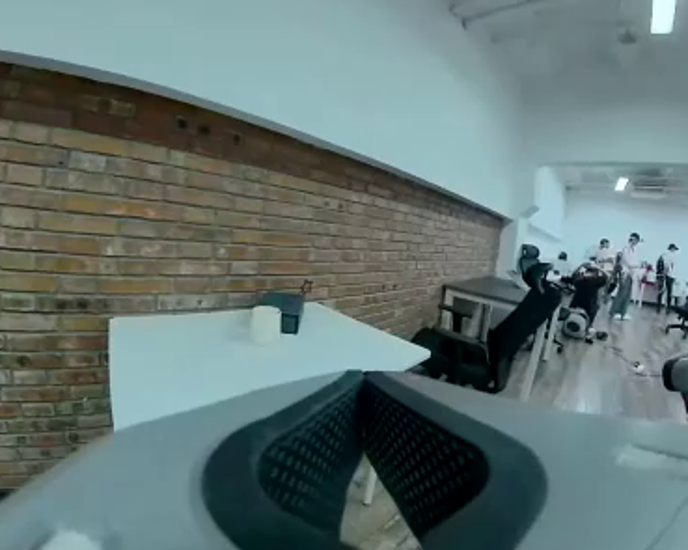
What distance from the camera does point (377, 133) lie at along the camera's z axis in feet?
3.790

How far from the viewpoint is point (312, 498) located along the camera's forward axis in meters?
0.075

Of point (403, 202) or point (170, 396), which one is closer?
point (170, 396)

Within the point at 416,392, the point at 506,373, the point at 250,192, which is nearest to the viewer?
the point at 416,392

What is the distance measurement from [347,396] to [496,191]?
272.2 cm

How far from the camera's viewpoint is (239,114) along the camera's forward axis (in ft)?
2.549

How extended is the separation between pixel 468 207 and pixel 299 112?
6.012 feet

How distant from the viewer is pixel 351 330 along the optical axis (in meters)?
0.975

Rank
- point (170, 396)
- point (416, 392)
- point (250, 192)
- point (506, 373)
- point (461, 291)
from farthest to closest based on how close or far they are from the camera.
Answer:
point (461, 291)
point (506, 373)
point (250, 192)
point (170, 396)
point (416, 392)

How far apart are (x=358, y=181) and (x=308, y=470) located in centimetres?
135.4

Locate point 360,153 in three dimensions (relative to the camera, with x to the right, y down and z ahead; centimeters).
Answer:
(6.9, -51.0, 111.2)

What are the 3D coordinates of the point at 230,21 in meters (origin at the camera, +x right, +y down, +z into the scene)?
(-0.363, -0.767, 0.630)

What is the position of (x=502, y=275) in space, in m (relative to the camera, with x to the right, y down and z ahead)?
(1.808, 0.032, 2.963)

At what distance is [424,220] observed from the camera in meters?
1.775

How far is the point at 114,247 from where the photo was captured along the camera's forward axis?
712 mm

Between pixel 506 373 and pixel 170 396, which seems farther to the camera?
pixel 506 373

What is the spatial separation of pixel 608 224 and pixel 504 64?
4.720 metres

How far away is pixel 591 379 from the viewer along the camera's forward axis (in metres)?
2.080

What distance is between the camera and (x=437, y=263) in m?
1.996

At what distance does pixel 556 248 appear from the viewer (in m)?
5.204

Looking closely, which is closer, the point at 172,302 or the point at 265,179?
the point at 172,302

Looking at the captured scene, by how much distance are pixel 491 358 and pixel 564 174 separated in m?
5.773

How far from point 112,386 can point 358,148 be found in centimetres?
112.1
